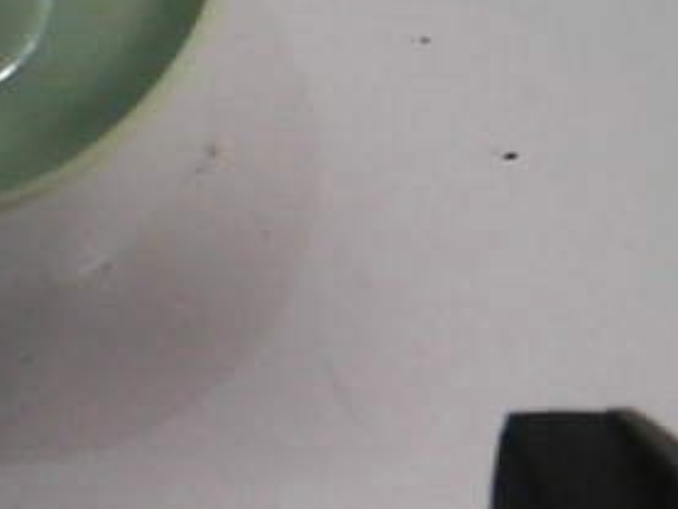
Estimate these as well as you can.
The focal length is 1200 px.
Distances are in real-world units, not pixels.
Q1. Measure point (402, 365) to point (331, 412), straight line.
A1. Straight line: 20 mm.

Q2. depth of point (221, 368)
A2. About 279 mm from the camera.

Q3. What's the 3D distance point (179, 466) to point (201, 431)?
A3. Close to 9 mm.

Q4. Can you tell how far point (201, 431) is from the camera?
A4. It's 276 mm away.

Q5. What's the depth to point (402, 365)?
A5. About 286 mm from the camera.

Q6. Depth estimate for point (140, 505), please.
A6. 271 mm, roughly.

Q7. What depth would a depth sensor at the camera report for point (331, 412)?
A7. 282 mm or so.

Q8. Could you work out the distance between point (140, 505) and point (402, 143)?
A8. About 105 mm apart.

